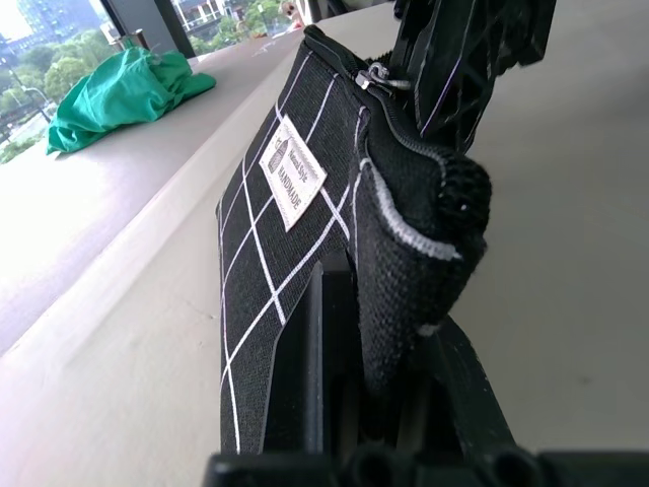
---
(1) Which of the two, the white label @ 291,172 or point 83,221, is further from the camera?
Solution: Point 83,221.
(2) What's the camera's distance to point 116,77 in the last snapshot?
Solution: 506 mm.
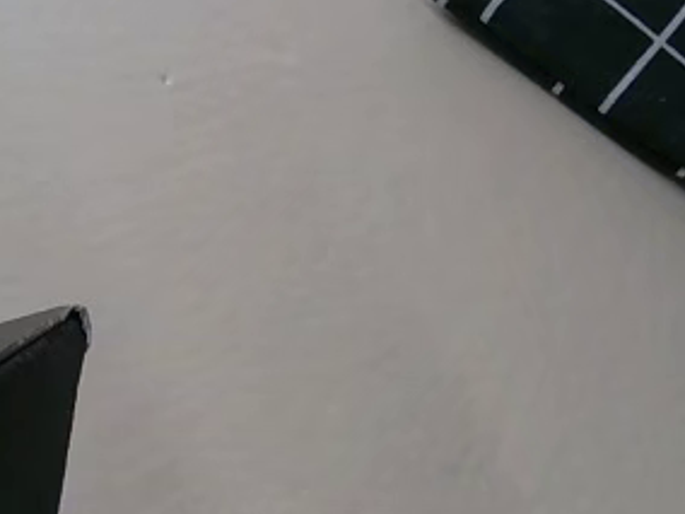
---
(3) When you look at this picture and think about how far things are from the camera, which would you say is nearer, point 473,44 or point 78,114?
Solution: Point 78,114.
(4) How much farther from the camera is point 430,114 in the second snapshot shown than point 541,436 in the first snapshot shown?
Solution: 104 mm.
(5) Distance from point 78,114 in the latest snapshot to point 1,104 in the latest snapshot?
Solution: 15 mm.
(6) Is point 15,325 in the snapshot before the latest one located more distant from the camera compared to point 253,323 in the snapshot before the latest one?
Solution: Yes.
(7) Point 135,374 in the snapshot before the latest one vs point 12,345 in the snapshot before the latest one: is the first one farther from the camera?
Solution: No.
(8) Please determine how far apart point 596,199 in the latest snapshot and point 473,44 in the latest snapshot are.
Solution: 50 mm.
